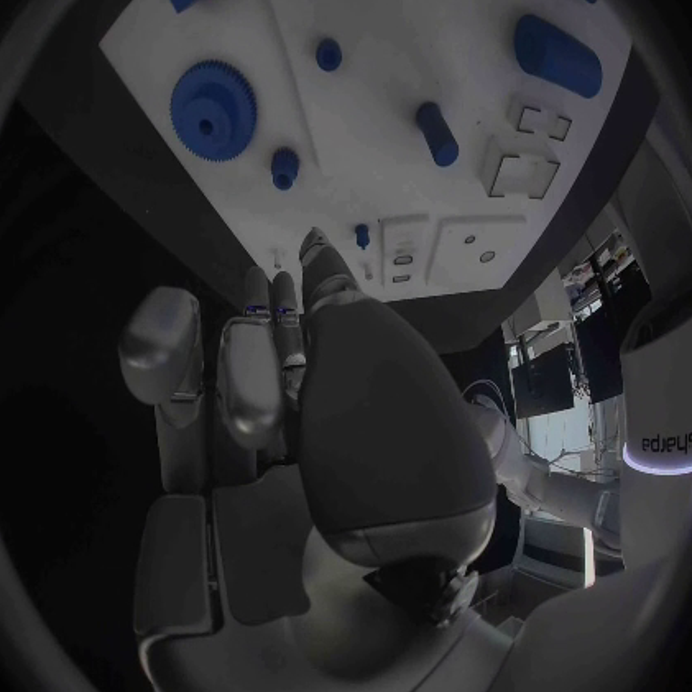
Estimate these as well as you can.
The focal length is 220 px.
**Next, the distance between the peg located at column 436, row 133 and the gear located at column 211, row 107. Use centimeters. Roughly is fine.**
Around 14 centimetres.

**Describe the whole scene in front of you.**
Your grey robotic fingers reach toward a white work surface that holds several blue parts, including a large toothed gear and some cylindrical pieces. White fixtures with openings and recesses sit on the right side of the surface. Beyond it, on the right, are white robot parts and a cluttered room with dark panels and bright patches.

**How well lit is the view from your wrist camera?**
Dim, with very dark edges.

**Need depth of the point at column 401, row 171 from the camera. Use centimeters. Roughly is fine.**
The camera is 17 centimetres from the point at column 401, row 171.

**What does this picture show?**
A robotic hand reaches toward a white surface with blue gears, cylinders and white fixtures on it.

